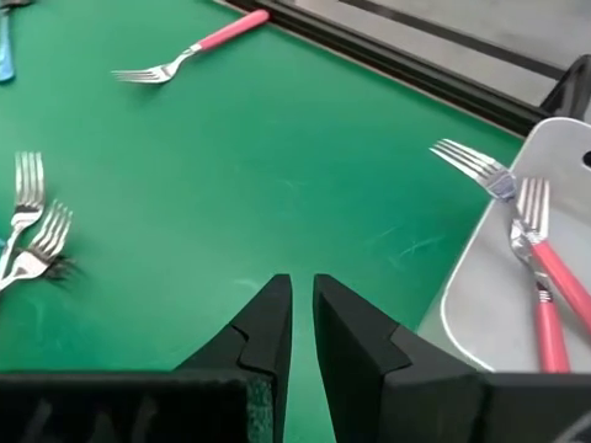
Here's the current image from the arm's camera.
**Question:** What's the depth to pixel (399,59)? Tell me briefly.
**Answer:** 0.416 m from the camera.

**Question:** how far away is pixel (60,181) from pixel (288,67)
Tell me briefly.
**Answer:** approx 0.257 m

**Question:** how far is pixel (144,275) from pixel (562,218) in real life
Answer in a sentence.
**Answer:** I'd say 0.330 m.

